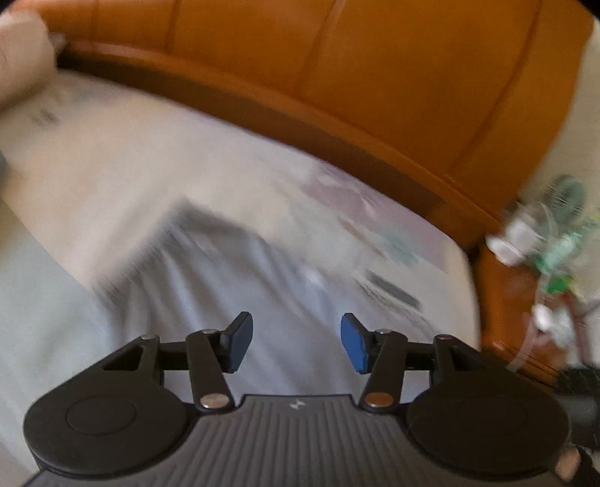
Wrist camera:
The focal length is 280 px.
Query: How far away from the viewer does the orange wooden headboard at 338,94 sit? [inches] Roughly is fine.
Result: Approximately 13 in.
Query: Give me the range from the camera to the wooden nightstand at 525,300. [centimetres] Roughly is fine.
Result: That's 36 cm.
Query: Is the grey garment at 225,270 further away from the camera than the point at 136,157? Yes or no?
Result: no
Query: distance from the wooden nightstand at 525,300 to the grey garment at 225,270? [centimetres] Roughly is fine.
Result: 48 cm or so.
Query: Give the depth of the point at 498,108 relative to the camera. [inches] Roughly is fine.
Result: Approximately 11 in.
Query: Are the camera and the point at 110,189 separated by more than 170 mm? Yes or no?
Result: yes
